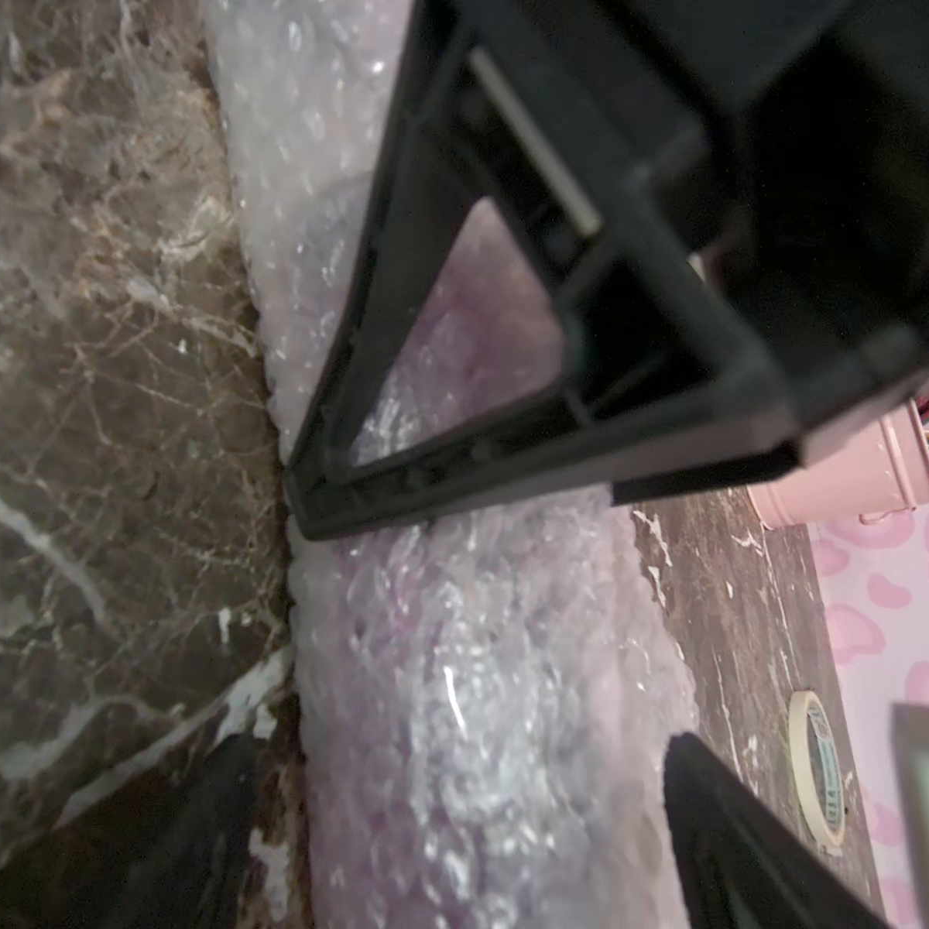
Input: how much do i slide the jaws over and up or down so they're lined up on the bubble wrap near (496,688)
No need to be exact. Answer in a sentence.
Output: Slide 1 centimeter to the right and 1 centimeter up.
